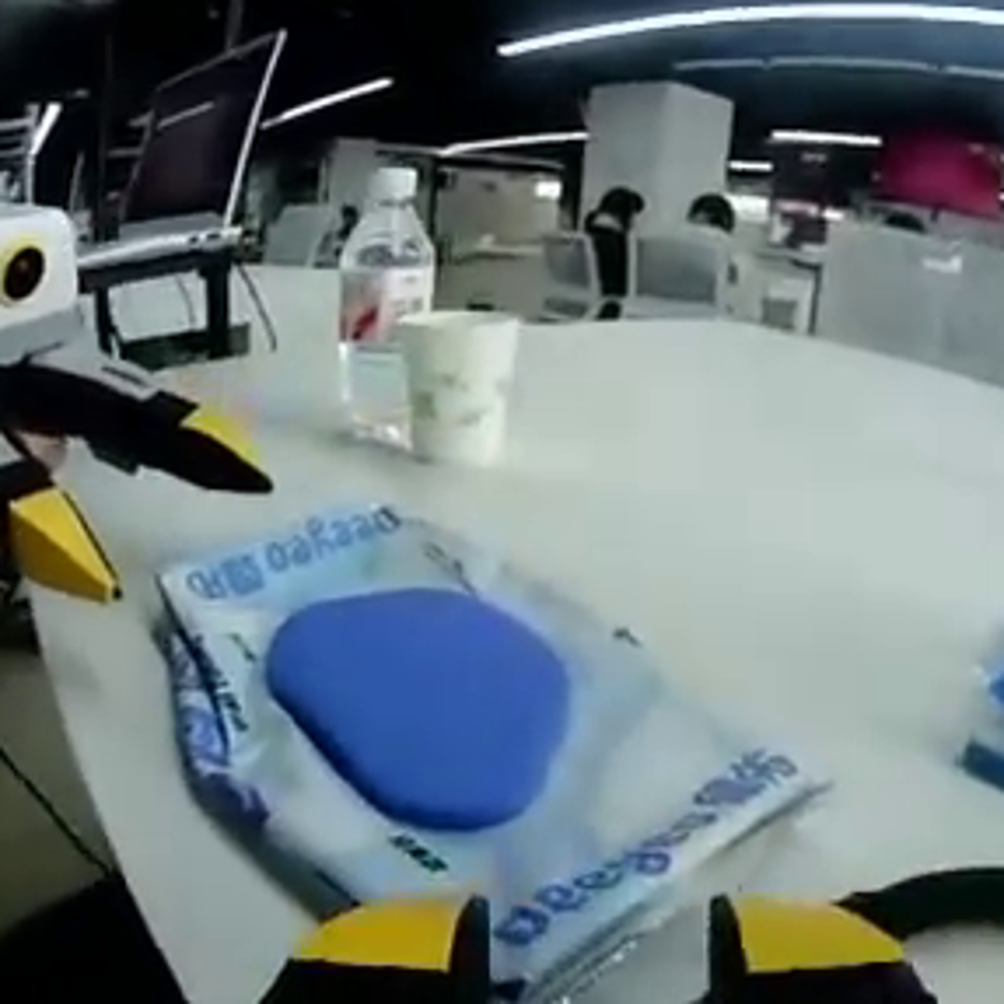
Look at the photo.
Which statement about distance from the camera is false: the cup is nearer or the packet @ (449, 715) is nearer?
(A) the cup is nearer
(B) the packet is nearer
A

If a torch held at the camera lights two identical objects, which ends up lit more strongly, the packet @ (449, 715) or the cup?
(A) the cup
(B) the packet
B

